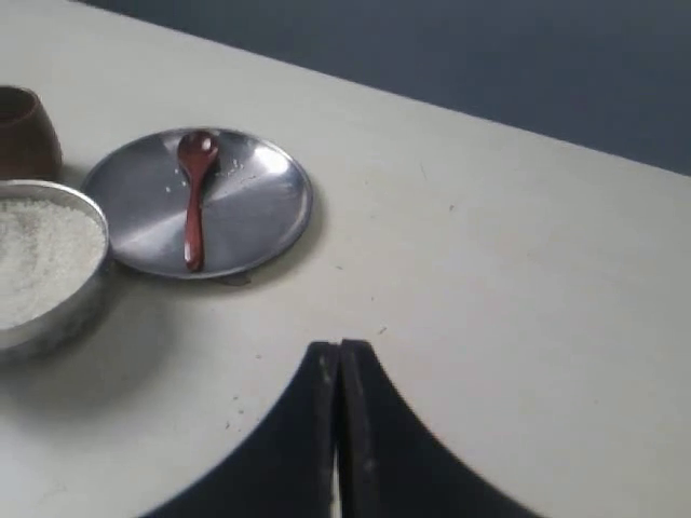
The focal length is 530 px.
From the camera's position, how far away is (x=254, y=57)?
2.284ft

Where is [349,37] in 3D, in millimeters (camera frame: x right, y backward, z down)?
(9, -858, -320)

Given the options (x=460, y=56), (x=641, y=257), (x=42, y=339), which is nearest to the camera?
(x=42, y=339)

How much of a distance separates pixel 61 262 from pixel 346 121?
349mm

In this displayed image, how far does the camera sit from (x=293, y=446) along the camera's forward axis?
0.247 feet

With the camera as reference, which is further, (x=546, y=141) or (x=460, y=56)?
(x=460, y=56)

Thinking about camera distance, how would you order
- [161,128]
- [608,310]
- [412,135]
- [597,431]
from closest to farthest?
[597,431], [608,310], [161,128], [412,135]

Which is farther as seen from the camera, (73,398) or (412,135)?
(412,135)

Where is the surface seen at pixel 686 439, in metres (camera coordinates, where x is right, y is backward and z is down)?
(0.236, -0.370, 0.140)

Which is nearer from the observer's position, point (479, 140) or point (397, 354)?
point (397, 354)

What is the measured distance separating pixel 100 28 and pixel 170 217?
392 mm

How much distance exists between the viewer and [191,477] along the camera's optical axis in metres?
0.322

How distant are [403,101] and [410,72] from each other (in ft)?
0.751

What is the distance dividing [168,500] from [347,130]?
1.354 ft

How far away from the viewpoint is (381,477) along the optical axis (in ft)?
0.222

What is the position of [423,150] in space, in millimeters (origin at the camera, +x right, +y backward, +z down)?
(88, -587, -95)

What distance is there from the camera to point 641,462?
356mm

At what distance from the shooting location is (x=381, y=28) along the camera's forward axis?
0.830 metres

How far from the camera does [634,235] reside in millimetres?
518

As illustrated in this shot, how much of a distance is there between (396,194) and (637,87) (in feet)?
1.479

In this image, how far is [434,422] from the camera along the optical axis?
36.1cm

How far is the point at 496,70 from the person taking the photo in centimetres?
80.6

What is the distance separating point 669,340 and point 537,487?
184 millimetres
